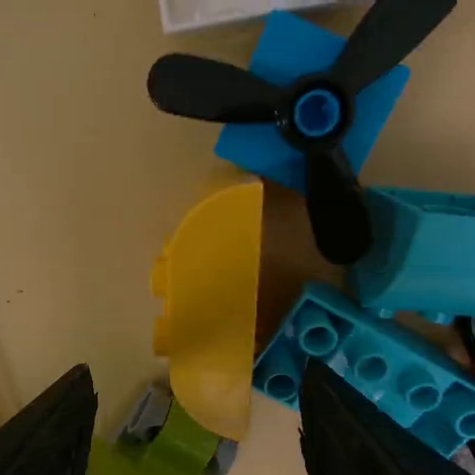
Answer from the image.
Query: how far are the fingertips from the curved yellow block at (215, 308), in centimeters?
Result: 2.2
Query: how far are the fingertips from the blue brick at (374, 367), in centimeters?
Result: 4.8
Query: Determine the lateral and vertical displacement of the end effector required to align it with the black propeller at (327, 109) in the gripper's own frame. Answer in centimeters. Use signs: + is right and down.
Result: 2.6, -6.2
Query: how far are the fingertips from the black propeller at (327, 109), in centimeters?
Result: 6.9
